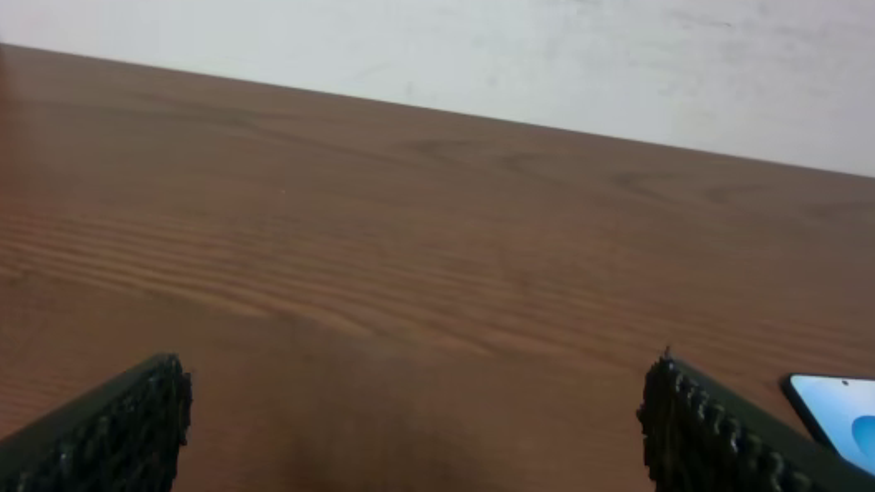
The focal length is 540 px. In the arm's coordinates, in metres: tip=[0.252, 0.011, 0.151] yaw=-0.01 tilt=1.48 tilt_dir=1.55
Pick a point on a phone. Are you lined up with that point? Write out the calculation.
Phone: at (865, 416)
Where the gripper would land if it went straight down: below the image
Error right in the image ~ 0.276 m
Error up in the image ~ 0.129 m
Image right, in the arm's axes = (cos(yaw), sin(yaw)) = (cos(-0.01), sin(-0.01)) = (1.000, -0.010)
Image up, in the arm's axes = (-sin(yaw), cos(yaw)) = (0.010, 1.000)
Move = error right * image right + error up * image up = 0.276 * (1.000, -0.010) + 0.129 * (0.010, 1.000) = (0.277, 0.126) m
Goal = tip + move = (0.252, 0.011) + (0.277, 0.126) = (0.529, 0.137) m
Length of the move = sqrt(0.277**2 + 0.126**2) = 0.304 m
Lined up (within 0.02 m)? 0.304 >= 0.02, so no
